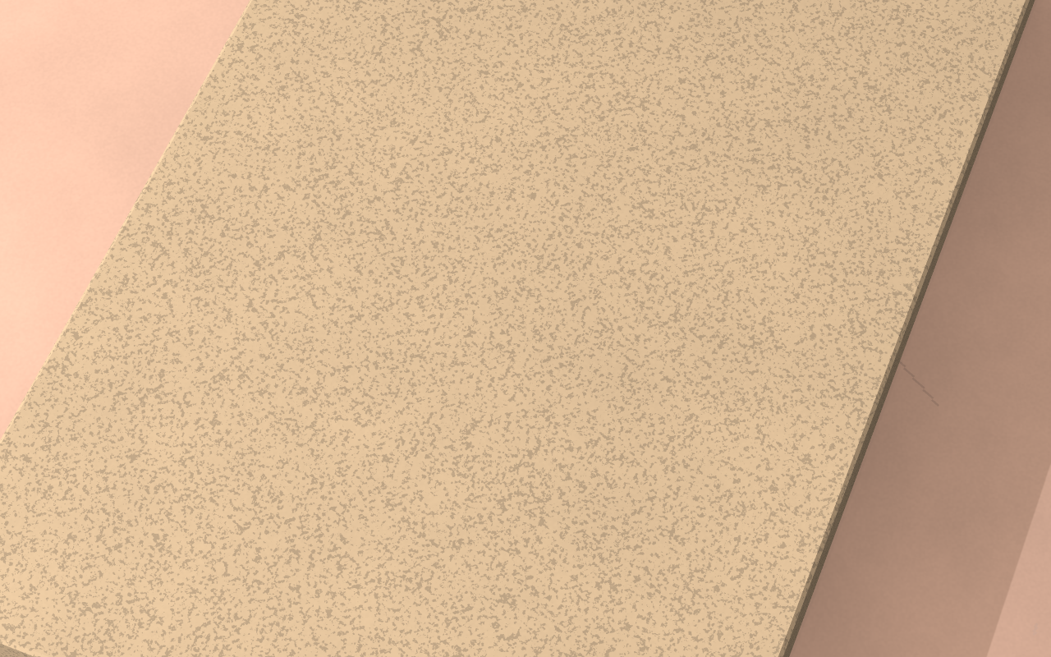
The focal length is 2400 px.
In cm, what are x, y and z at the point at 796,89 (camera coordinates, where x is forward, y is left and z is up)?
(50.4, -5.7, 5.0)

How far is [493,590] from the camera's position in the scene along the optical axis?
45.0cm

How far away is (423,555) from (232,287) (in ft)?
0.23

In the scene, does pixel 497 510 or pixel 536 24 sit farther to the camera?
pixel 536 24

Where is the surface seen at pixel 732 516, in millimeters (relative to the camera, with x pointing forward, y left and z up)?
(457, -39, -36)

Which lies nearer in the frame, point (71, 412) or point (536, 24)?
point (71, 412)

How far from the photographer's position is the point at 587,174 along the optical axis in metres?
0.49

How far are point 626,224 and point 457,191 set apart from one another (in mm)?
35

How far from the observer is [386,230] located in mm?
488

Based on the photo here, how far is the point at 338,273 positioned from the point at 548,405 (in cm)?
5.1

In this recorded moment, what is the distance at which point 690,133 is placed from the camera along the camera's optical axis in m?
0.50

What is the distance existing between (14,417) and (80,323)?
0.077ft

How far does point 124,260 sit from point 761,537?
0.458 feet

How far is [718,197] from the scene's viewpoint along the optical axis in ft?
1.61

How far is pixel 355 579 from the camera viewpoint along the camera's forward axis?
0.45 meters

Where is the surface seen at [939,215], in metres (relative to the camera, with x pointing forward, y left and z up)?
(0.489, -0.084, 0.023)

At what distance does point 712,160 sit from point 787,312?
38 mm

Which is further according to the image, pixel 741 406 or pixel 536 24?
pixel 536 24

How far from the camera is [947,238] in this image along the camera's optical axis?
52.2 centimetres

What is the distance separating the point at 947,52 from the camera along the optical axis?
0.51 meters

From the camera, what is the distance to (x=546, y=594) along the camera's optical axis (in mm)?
450
